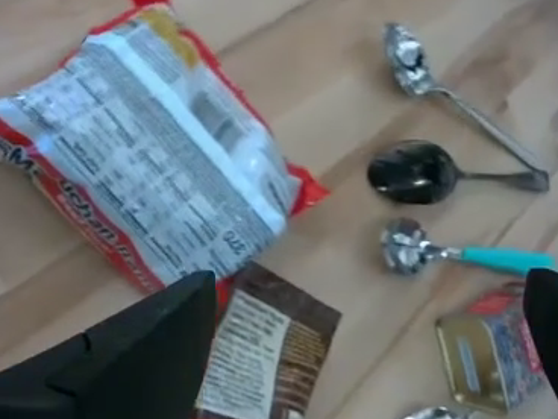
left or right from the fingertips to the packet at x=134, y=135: left
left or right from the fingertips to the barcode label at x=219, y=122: left
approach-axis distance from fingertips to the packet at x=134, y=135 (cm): 11
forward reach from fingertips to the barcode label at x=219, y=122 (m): 0.14
